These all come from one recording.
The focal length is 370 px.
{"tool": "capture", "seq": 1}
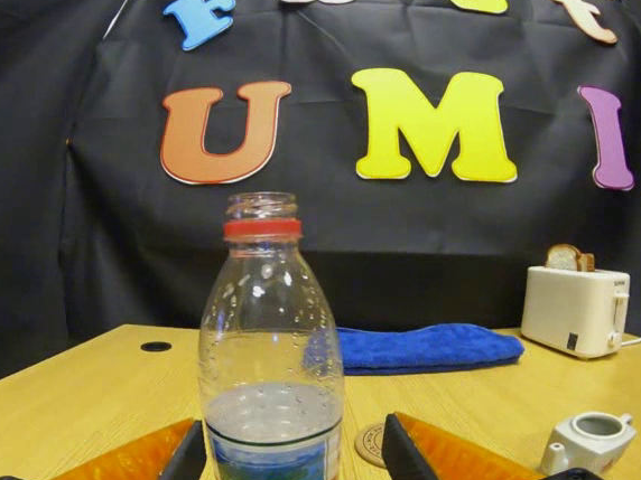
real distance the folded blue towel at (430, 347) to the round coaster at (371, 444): 26.0 centimetres
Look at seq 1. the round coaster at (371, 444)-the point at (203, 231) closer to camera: the round coaster at (371, 444)
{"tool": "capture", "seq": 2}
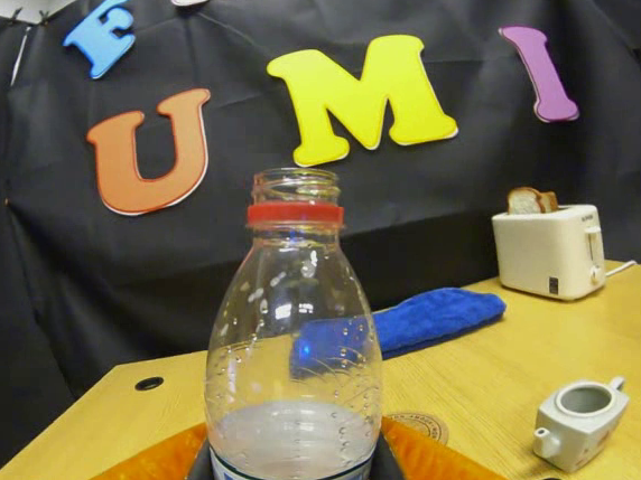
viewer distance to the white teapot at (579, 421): 14.9 centimetres
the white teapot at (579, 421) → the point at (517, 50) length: 82.1 centimetres
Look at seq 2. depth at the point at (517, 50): 60.7 centimetres
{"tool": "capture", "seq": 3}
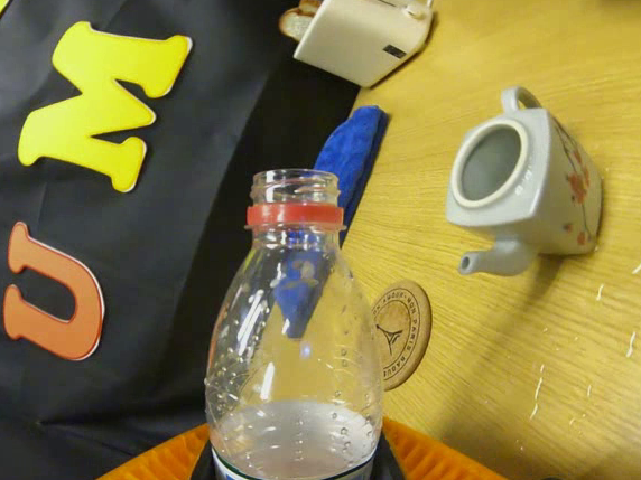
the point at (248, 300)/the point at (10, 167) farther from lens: the point at (10, 167)
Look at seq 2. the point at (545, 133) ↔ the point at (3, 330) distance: 125.5 centimetres
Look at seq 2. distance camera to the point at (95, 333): 64.8 centimetres
